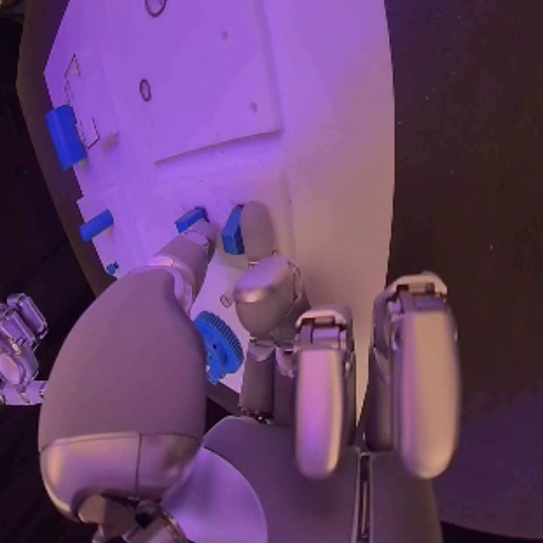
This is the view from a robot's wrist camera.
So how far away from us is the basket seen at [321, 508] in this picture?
I can't tell, because I don't see any basket.
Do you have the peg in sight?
yes
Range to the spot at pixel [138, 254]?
239 millimetres
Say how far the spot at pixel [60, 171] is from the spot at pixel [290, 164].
445 millimetres
